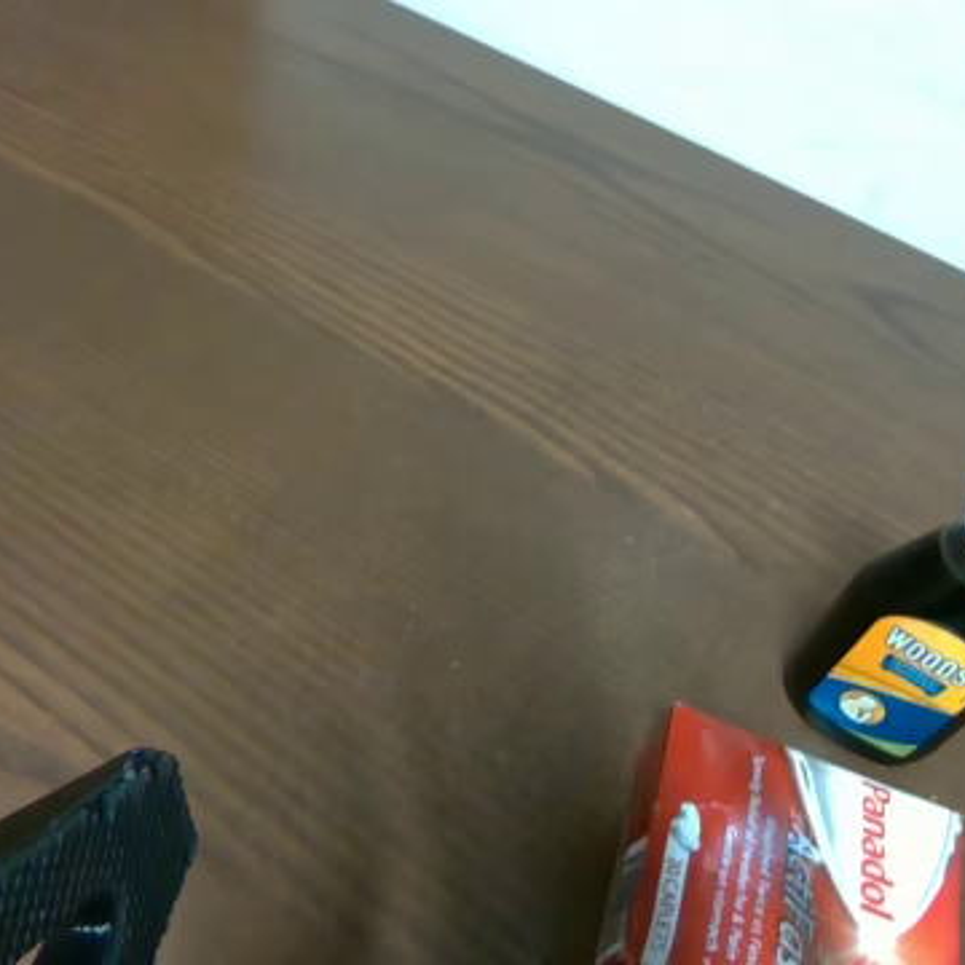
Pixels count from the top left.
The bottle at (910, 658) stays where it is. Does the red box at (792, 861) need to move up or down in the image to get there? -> up
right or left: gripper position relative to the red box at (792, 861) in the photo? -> left
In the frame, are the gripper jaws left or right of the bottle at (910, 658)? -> left
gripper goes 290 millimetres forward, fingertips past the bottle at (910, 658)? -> yes
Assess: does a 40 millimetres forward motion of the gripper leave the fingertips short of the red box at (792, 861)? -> yes
